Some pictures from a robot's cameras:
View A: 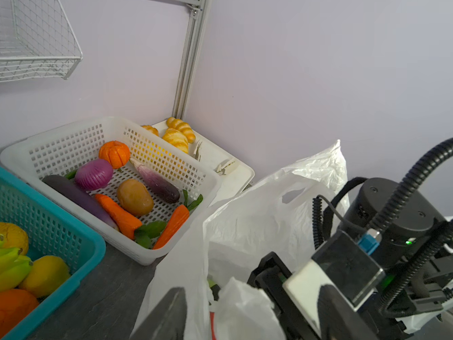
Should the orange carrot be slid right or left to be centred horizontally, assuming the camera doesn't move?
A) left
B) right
B) right
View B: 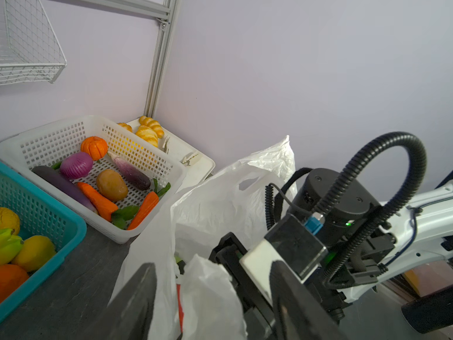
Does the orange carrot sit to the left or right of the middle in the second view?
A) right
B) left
B) left
